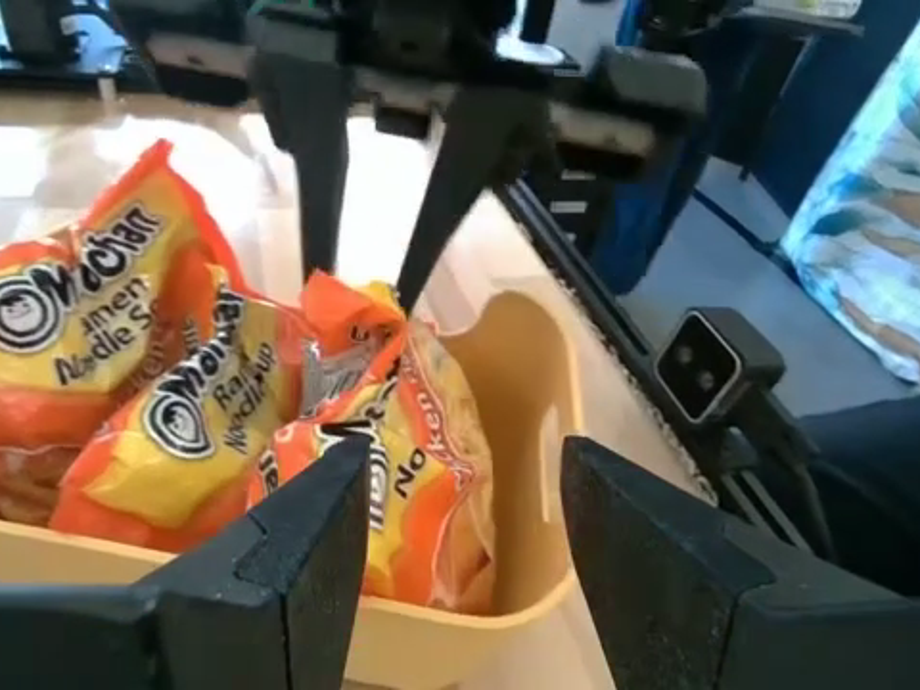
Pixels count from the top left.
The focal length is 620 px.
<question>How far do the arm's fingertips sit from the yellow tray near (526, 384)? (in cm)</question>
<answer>13.0 cm</answer>
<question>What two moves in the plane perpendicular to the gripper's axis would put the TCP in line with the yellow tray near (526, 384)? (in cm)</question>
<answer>right by 3.5 cm; down by 3.6 cm</answer>
